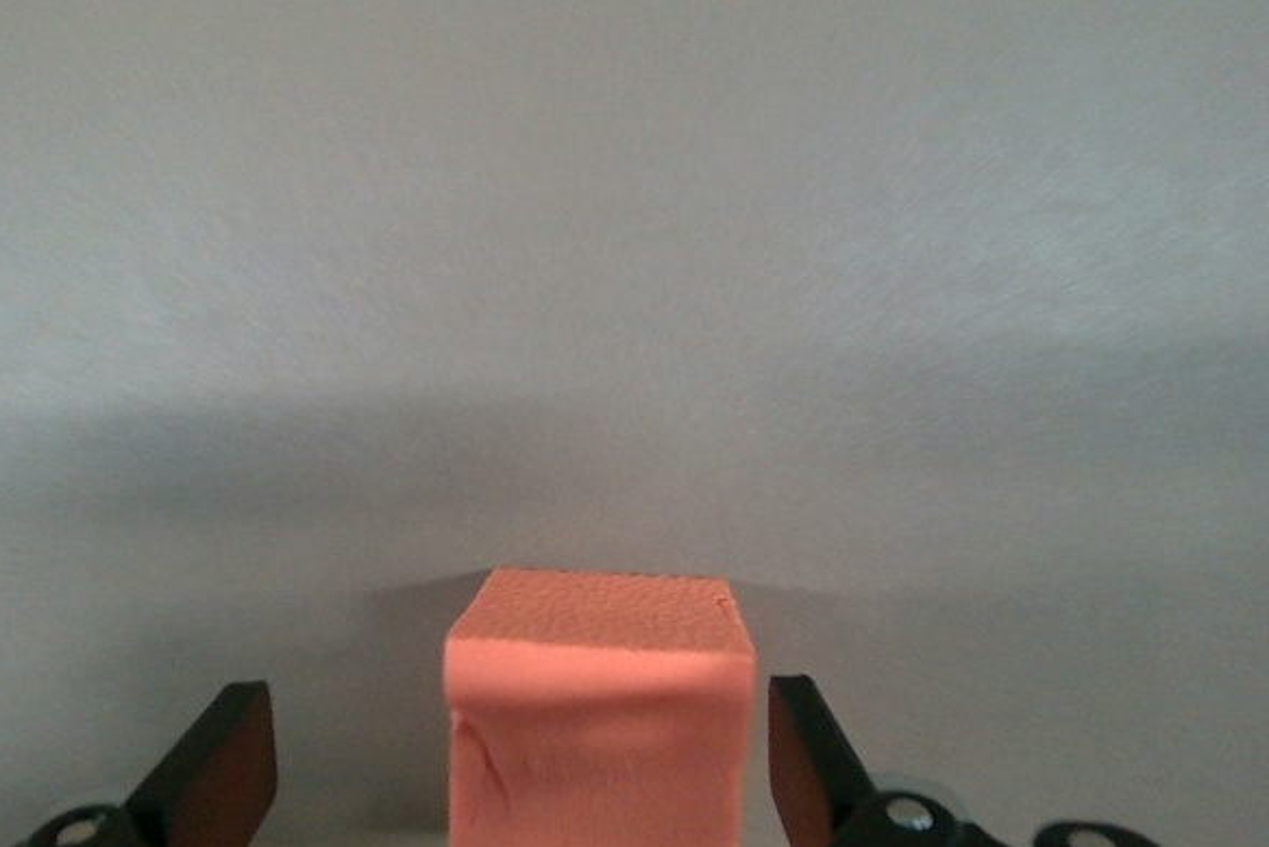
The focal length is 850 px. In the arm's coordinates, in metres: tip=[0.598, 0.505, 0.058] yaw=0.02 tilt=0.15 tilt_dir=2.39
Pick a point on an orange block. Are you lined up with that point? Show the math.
Orange block: pixel (599, 686)
Going straight down, the gripper lands at: (522, 691)
Gap right in the picture ≈ 0.016 m
Gap up in the picture ≈ 0.006 m
Picture right, in the arm's axes = (cos(yaw), sin(yaw)) = (cos(0.02), sin(0.02)) = (1.000, 0.020)
Picture up, in the arm's axes = (-sin(yaw), cos(yaw)) = (-0.020, 1.000)
Move = gap right × picture right + gap up × picture up = 0.016 × (1.000, 0.020) + 0.006 × (-0.020, 1.000) = (0.016, 0.006) m
Target = tip + move = (0.598, 0.505) + (0.016, 0.006) = (0.614, 0.511) m
Distance to move = √(0.016² + 0.006²) = 0.017 m
Lined up (within 0.02 m)? 0.017 < 0.02, so yes
